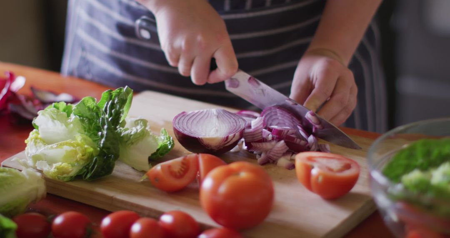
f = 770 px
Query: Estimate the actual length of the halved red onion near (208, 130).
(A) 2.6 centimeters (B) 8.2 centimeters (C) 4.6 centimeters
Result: (B)
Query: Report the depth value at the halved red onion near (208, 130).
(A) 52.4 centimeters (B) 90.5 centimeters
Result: (B)
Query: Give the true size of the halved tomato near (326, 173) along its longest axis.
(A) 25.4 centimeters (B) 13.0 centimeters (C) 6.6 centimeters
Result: (C)
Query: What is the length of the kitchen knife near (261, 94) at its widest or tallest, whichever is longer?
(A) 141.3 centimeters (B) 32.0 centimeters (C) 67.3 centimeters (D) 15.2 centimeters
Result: (B)
